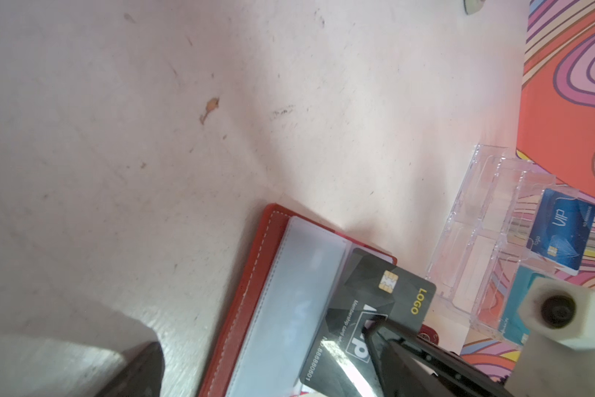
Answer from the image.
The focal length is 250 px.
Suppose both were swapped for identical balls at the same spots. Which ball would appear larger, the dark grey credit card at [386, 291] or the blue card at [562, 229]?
the dark grey credit card

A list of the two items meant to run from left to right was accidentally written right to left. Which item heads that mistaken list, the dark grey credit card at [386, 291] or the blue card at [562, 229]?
the blue card

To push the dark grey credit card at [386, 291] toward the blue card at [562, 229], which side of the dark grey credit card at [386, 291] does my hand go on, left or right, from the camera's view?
left

